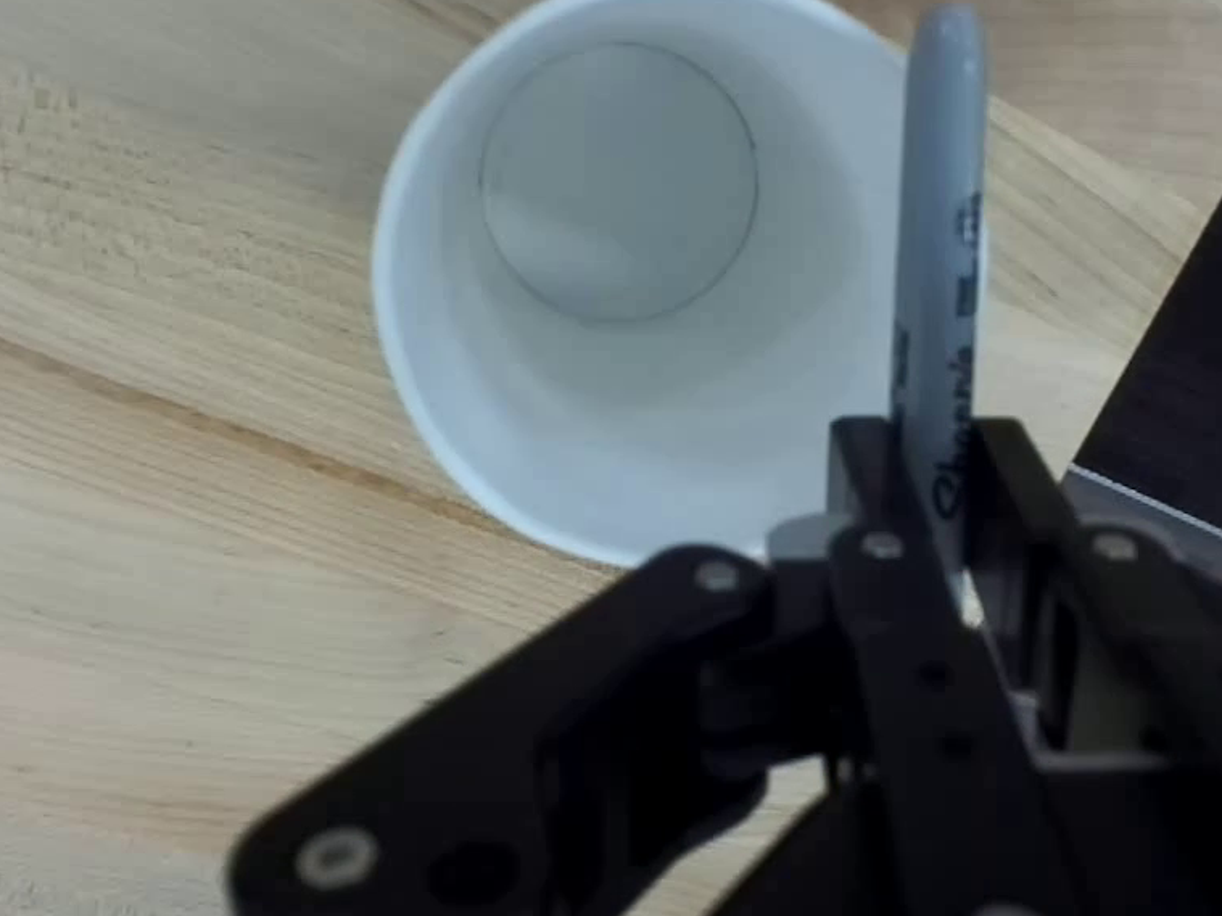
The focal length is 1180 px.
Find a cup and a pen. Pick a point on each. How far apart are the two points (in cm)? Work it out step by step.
Cup: pixel (648, 409), depth ≈ 23.6 cm
Pen: pixel (941, 226), depth ≈ 15.6 cm
Difference across the image ≈ 5.1 cm
Depth difference = 23.6 - 15.6 = 8.0 cm
Distance = √(difference across the image² + depth difference²) = √(5.1² + 8.0²) = 9.5 cm
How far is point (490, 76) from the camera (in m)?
0.169
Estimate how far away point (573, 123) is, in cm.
25.7
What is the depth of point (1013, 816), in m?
0.080
